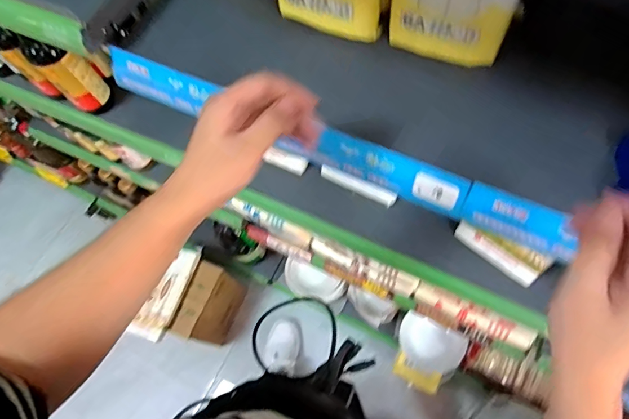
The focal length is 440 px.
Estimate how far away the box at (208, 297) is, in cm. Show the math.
Edges: (219, 266), (186, 338)
Real size: about 23.7 cm
Size in pixels = sqrt((219 - 186)^2 + (338 - 266)^2) = 79 px
Depth = focal length * real size / size in pixels = 440 * 23.7 / 79 = 132.0 cm
